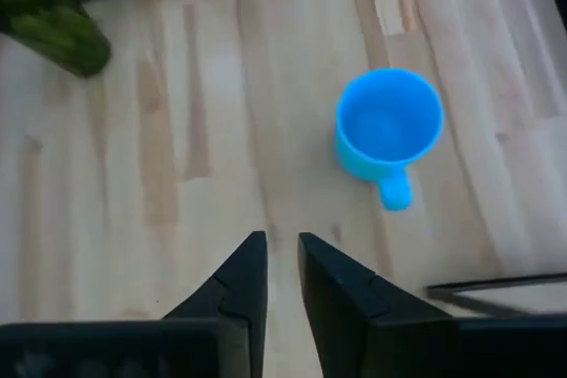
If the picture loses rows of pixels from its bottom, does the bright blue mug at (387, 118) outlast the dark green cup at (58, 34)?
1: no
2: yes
1
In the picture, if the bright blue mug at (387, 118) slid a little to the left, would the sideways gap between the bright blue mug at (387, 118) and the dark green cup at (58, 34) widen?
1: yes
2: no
2
